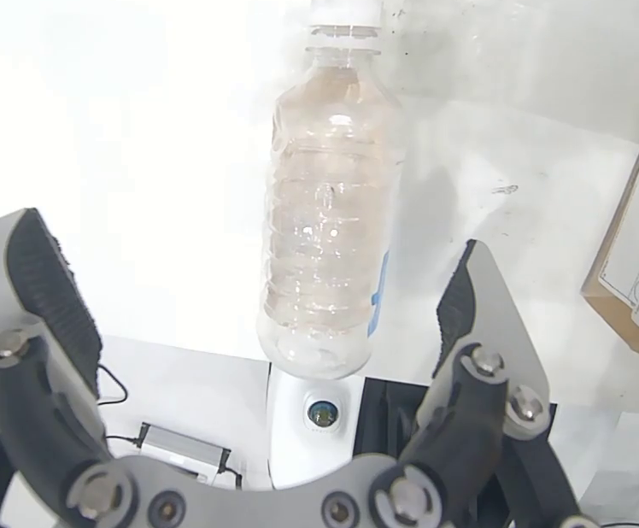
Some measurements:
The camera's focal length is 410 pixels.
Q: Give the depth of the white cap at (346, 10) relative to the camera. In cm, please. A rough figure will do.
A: 15
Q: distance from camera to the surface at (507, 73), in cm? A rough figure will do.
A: 20
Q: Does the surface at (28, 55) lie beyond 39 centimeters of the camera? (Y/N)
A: N
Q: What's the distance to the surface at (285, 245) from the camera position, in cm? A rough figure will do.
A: 20
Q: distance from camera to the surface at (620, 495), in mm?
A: 1417
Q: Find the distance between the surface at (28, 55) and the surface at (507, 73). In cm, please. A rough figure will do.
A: 25
